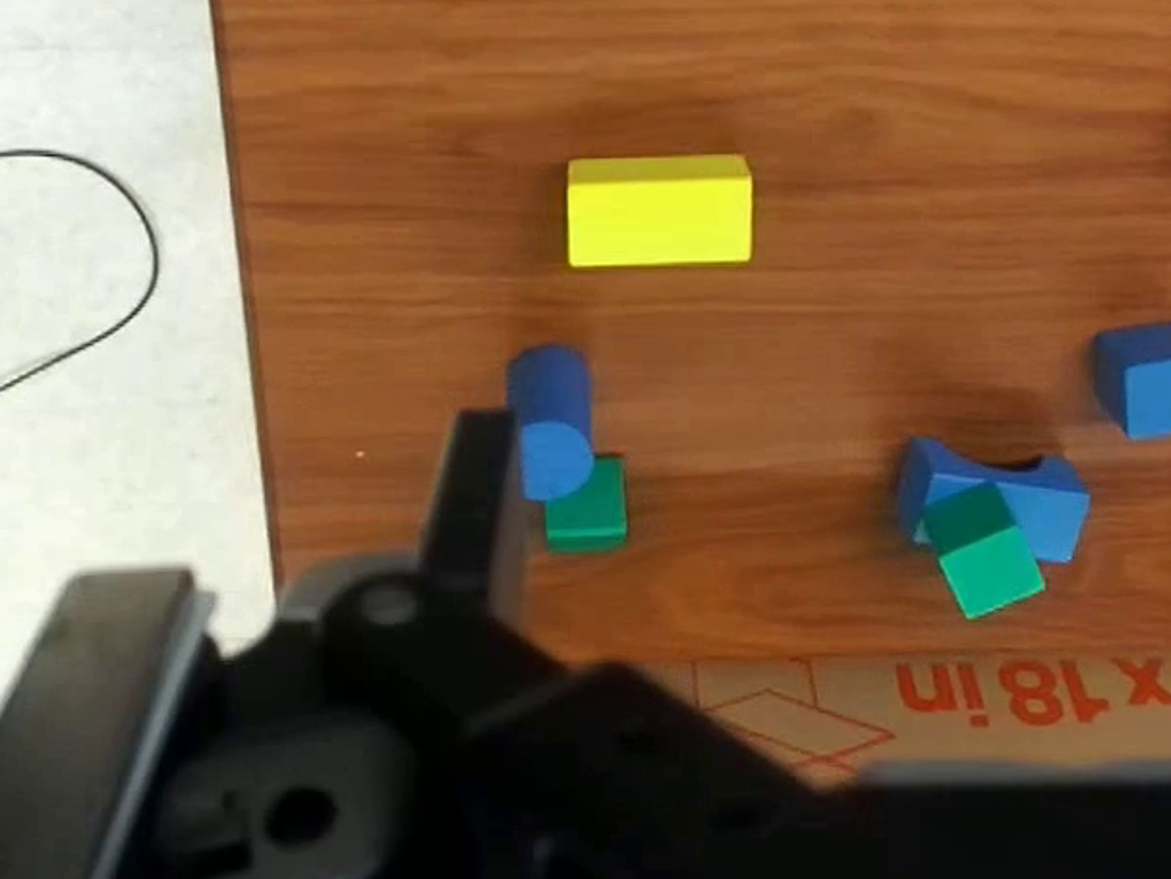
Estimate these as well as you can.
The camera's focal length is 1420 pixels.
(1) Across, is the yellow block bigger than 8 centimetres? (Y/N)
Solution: N.
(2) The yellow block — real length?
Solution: I'd put the yellow block at 6.1 centimetres.
